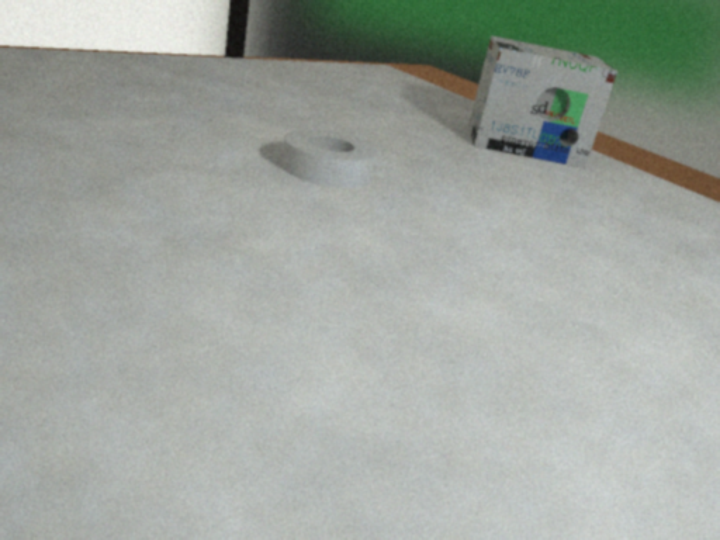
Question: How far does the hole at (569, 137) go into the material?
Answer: 0.023 m

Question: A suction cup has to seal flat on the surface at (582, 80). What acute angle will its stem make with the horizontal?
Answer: 0°

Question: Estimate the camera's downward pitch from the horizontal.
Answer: 26°

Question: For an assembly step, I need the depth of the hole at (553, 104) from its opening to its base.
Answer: 0.012 m

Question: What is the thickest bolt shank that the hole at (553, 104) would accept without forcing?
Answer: 0.028 m

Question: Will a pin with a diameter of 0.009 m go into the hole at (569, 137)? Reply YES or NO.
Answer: YES

